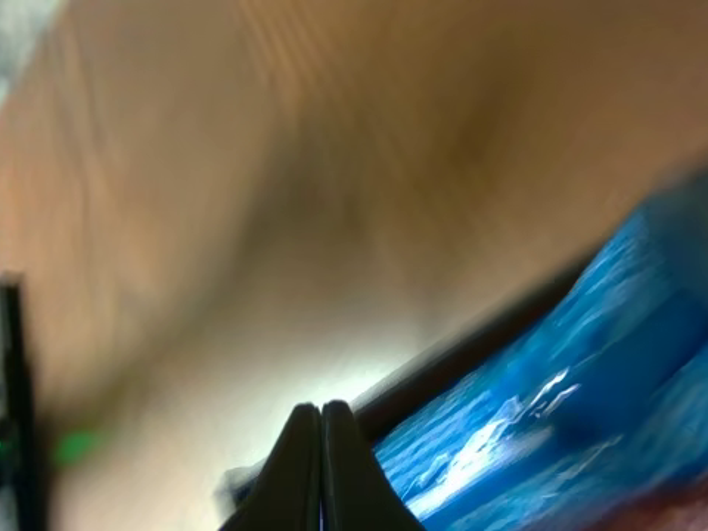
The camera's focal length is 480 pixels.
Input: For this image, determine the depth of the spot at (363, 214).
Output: The depth is 11.0 inches.
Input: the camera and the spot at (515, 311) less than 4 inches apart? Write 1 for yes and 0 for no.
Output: 0
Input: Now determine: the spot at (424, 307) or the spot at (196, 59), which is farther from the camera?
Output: My answer is the spot at (196, 59).
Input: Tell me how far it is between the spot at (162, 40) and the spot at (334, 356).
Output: The distance is about 14.4 inches.
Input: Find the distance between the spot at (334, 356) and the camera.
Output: Depth: 10.6 inches.
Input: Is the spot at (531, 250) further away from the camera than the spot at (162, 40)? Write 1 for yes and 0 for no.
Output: 0
